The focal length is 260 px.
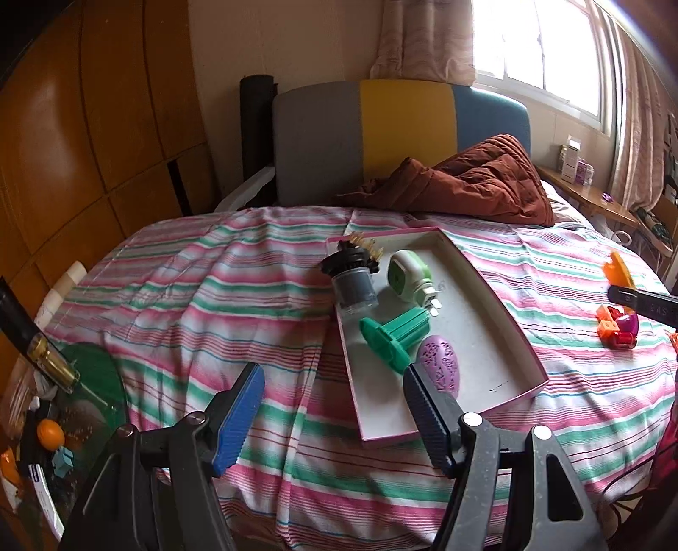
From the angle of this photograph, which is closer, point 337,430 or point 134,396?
point 337,430

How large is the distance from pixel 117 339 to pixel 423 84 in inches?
48.15

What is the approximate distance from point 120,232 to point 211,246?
0.625 m

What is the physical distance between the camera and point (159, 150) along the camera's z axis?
843 mm

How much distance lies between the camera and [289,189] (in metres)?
1.051

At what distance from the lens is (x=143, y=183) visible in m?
0.798

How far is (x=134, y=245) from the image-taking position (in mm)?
582

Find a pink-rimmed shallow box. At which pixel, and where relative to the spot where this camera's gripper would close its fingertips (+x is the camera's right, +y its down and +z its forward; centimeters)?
(487, 339), offset (17.4, 1.4, 12.4)

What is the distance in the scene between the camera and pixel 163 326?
1.080ft

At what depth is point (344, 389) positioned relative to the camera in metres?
0.237

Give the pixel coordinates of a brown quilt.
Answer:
(479, 182)

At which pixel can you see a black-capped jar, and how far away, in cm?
[354,280], 27.8 cm

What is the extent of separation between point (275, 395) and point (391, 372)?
114 mm

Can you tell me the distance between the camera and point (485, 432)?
65 millimetres

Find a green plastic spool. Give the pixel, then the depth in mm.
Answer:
(394, 337), 229 mm

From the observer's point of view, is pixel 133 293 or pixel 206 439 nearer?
pixel 206 439

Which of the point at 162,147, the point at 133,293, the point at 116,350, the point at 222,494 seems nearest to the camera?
the point at 222,494

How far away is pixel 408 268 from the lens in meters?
0.283

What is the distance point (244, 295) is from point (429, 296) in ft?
0.824

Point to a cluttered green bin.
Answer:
[64, 407]

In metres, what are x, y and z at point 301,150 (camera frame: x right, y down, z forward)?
(-0.133, -0.603, 0.952)

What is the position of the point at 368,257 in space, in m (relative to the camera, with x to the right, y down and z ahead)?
(0.040, -0.044, 0.294)
